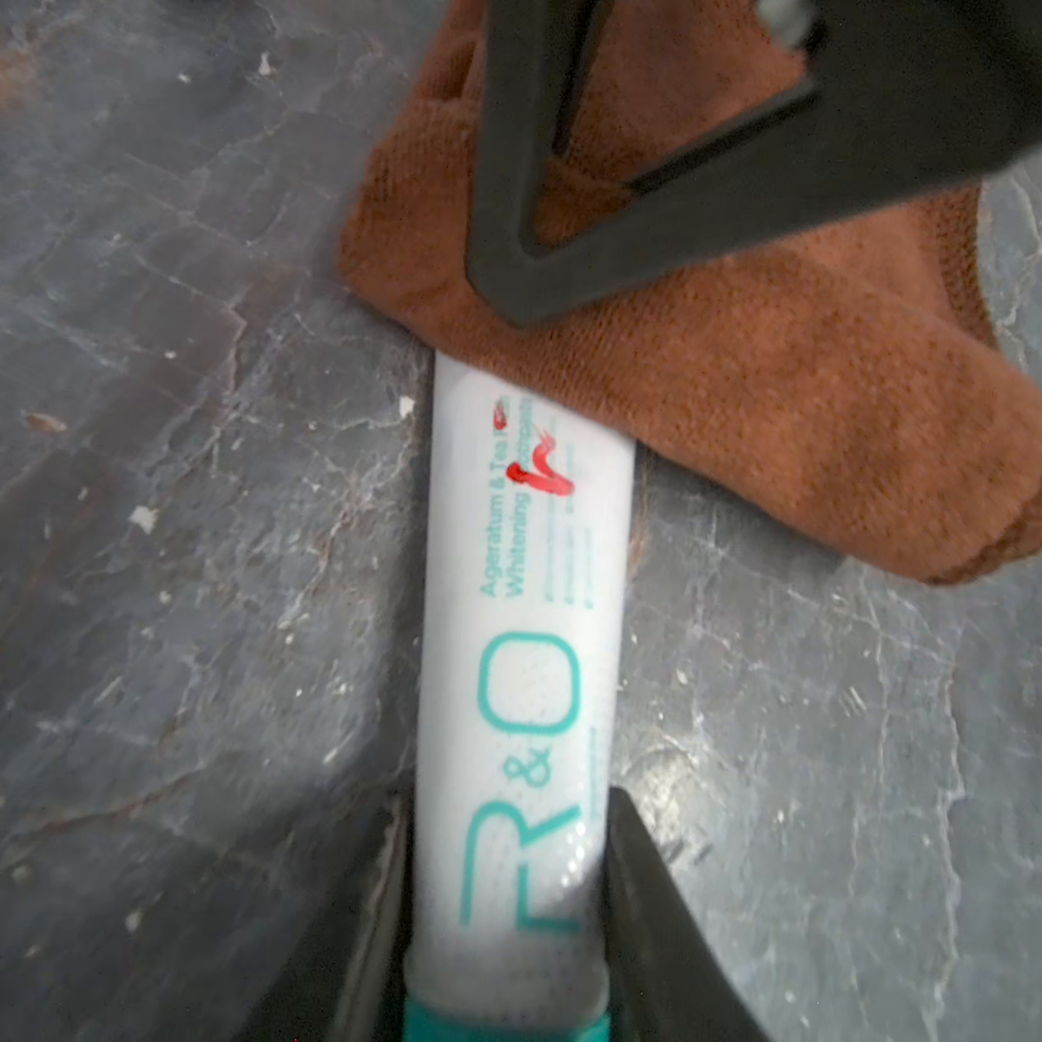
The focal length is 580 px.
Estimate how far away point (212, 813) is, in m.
0.091
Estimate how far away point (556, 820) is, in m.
0.081
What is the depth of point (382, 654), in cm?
10.5
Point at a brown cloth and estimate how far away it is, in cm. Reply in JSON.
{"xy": [741, 387], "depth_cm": 10.5}
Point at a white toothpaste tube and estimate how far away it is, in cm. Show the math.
Location: (517, 632)
Opposite edges: (419, 696), (615, 705)
Size in pixels = sqrt((615 - 419)^2 + (705 - 696)^2) = 196 px
Real size: about 3.1 cm
Distance from the camera = focal length * real size / size in pixels = 580 * 3.1 / 196 = 9.2 cm
